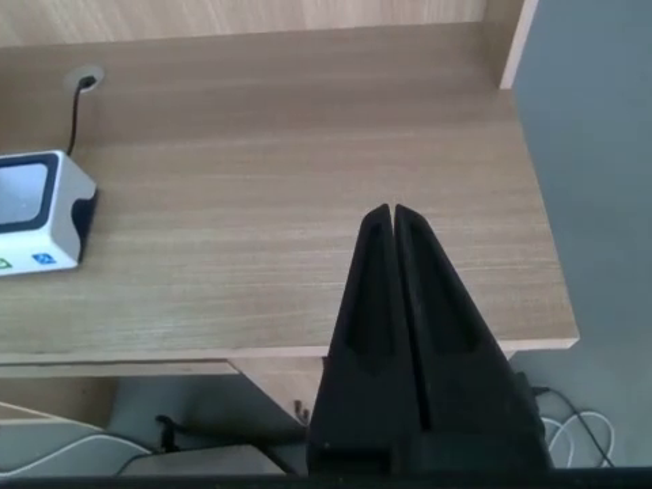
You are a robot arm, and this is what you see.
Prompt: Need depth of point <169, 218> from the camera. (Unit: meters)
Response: 0.505 meters.

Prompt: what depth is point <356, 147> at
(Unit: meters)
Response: It's about 0.531 meters away.

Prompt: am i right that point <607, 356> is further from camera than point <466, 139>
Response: yes

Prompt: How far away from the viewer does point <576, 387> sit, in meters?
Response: 1.027 meters, roughly.

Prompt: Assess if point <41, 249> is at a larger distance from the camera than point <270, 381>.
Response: no

